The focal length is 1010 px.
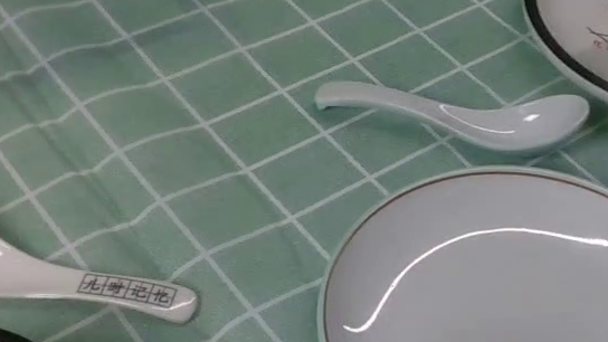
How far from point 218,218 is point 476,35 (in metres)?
0.205

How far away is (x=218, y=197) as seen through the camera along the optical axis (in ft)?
1.636

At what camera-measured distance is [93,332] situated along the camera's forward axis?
444mm

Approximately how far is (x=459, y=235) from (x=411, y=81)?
121 mm

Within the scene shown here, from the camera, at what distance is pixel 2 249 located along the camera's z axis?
18.19 inches

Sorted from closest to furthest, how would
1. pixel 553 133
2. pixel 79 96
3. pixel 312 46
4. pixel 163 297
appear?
1. pixel 163 297
2. pixel 553 133
3. pixel 79 96
4. pixel 312 46

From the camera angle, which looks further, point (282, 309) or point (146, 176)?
point (146, 176)

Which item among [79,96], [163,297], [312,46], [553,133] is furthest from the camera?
[312,46]

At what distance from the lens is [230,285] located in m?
0.460

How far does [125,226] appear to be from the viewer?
485 mm

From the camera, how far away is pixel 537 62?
57.9 cm

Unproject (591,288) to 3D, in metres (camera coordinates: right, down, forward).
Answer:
(0.133, 0.054, 0.455)

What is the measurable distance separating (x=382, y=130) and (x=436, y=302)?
4.72 inches

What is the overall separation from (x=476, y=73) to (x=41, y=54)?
0.235m

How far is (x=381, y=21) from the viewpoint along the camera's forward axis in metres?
0.601

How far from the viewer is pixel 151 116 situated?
53.6 centimetres

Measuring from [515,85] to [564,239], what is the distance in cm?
12.1

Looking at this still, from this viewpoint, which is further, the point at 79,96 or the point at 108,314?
the point at 79,96

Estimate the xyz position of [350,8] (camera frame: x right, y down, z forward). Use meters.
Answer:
(0.028, -0.096, 0.608)

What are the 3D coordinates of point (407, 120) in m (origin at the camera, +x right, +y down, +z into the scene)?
(0.055, -0.028, 0.543)

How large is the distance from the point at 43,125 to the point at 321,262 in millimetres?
162

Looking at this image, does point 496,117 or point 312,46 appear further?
point 312,46

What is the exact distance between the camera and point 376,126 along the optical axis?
0.538 meters
